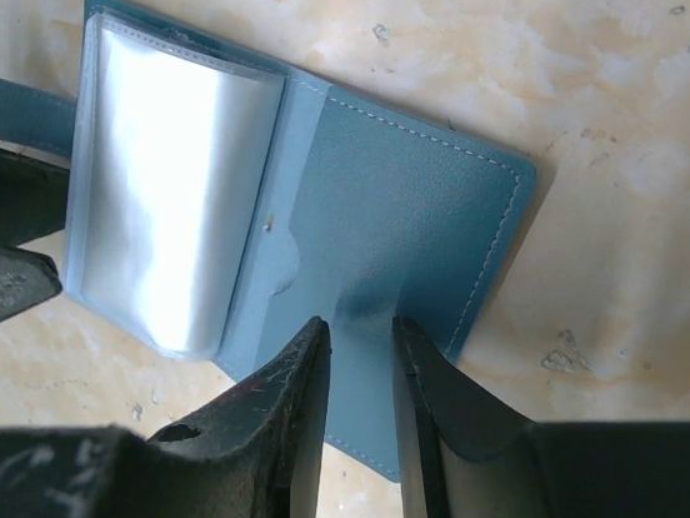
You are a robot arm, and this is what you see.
> What distance separates point (469, 383) from the camera? Give it in cm. Round it. Format: JSON
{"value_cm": 10}
> Distance from camera: which is greater, point (116, 292) or point (550, 295)? Format: JSON
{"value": "point (116, 292)"}
> How far does the camera sit from point (283, 494)? Give it in cm. Round it. Format: JSON
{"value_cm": 8}
> I'm trying to figure out if point (590, 43) or point (19, 56) is closer to the camera. Which? Format: JSON
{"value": "point (590, 43)"}
> Find the distance between point (419, 333) and the camera. Give it in cm. Round it. Format: JSON
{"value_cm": 13}
